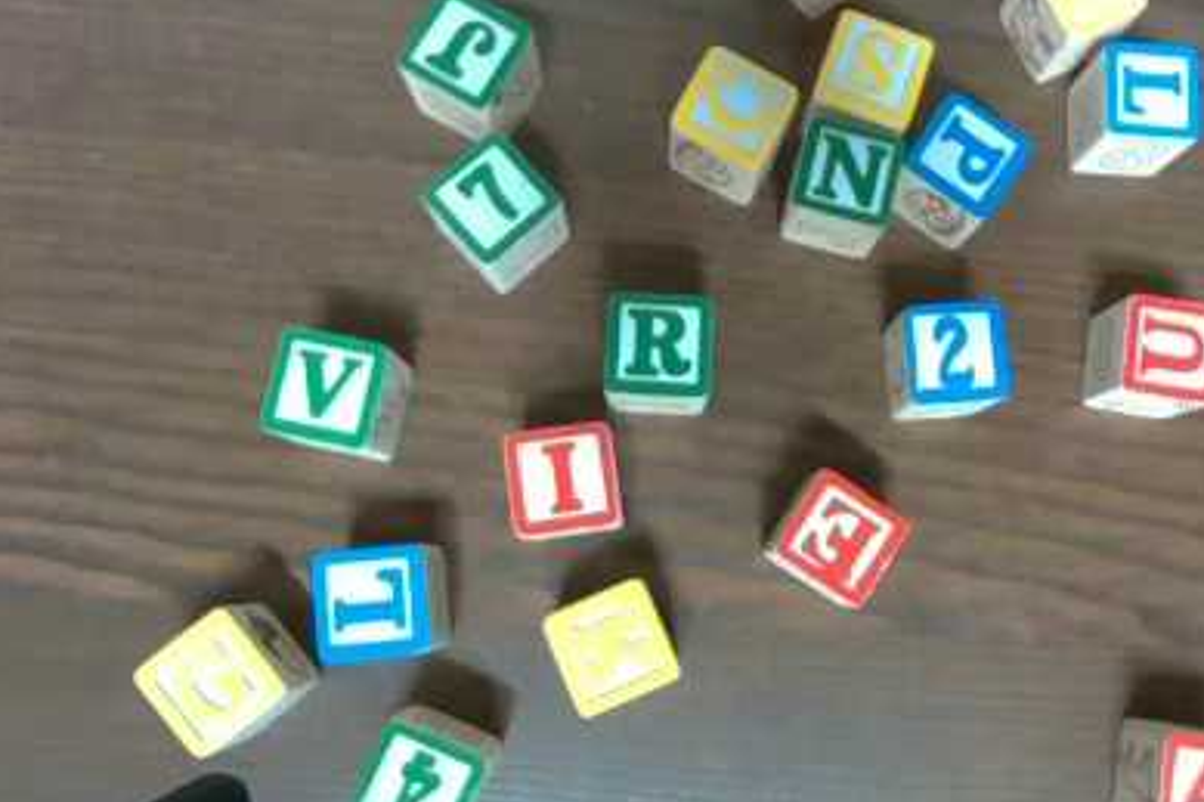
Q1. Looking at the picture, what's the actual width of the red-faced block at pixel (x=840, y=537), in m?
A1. about 0.033 meters

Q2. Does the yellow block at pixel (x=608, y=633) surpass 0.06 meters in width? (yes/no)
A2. no

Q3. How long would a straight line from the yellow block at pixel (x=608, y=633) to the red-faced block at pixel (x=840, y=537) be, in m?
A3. about 0.070 meters

